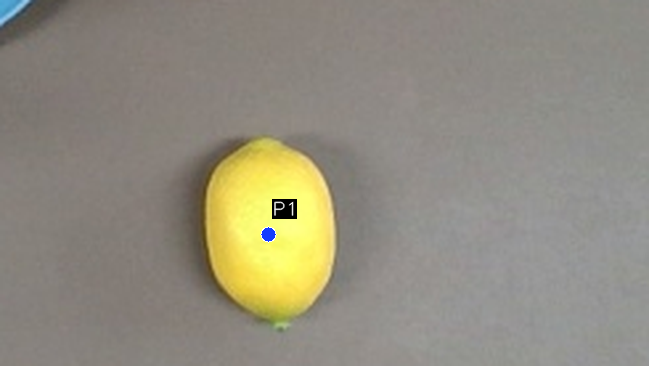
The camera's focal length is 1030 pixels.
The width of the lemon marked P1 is 63 mm.
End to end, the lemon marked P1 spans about 90 mm.
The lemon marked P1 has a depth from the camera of 480 mm.
